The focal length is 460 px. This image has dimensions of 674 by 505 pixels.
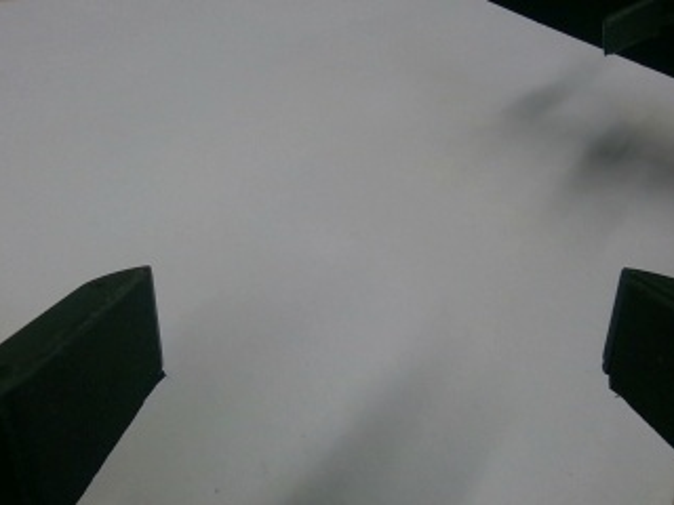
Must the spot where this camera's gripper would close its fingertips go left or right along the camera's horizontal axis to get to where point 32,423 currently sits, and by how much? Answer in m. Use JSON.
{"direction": "left", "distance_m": 0.049}

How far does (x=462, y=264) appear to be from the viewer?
0.25m

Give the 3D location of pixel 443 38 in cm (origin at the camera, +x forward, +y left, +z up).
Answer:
(45.3, -10.6, 21.3)

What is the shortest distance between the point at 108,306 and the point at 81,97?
0.27 metres

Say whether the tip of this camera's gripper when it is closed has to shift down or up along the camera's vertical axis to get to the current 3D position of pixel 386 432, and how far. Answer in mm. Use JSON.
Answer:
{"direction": "down", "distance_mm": 62}

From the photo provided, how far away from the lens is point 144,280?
0.270 feet

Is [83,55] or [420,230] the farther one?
[83,55]

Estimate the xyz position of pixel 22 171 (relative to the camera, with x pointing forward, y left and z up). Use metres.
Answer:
(0.236, 0.162, 0.042)

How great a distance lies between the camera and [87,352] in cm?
6.7

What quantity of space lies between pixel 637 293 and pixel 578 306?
0.585 feet

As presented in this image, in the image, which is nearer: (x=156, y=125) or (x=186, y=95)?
(x=156, y=125)

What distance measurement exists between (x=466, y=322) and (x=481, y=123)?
198 mm

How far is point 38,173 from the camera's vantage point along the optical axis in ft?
0.78

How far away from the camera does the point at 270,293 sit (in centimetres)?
21.0

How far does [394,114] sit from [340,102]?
42mm

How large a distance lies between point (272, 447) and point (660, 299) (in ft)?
0.44

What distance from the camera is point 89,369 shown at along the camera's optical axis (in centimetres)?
6.8

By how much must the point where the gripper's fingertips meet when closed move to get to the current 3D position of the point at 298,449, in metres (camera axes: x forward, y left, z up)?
(0.051, 0.025, -0.064)

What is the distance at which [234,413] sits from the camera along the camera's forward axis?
0.558ft

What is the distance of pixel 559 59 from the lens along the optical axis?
0.47 metres

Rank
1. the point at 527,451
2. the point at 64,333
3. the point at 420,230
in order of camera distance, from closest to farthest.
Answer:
1. the point at 64,333
2. the point at 527,451
3. the point at 420,230

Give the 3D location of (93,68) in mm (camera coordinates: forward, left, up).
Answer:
(312, 166, 126)

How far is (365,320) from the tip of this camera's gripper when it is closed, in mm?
99

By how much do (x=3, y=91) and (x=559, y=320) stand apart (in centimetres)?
34.6

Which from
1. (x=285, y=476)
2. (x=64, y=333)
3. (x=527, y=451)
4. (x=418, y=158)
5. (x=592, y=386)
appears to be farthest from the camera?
(x=418, y=158)

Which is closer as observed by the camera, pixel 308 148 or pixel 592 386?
pixel 592 386

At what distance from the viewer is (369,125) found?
0.33 m
